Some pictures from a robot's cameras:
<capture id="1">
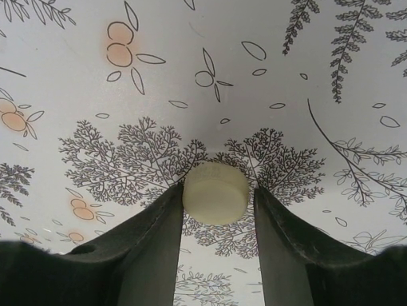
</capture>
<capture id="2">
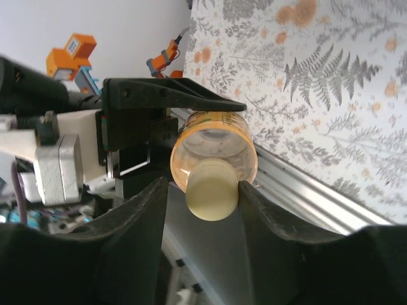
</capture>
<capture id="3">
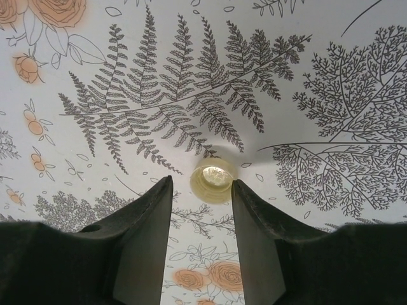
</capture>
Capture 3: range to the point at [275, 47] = 5 inches
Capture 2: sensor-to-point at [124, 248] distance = 3 inches
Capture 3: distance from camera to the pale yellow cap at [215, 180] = 6 inches
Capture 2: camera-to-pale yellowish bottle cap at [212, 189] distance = 5 inches
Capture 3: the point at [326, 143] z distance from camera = 6 inches
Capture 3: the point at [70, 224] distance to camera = 9 inches
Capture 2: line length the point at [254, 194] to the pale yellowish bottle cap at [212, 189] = 1 inch
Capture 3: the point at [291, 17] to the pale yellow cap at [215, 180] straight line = 4 inches
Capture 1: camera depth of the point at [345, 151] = 5 inches
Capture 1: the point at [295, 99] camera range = 5 inches
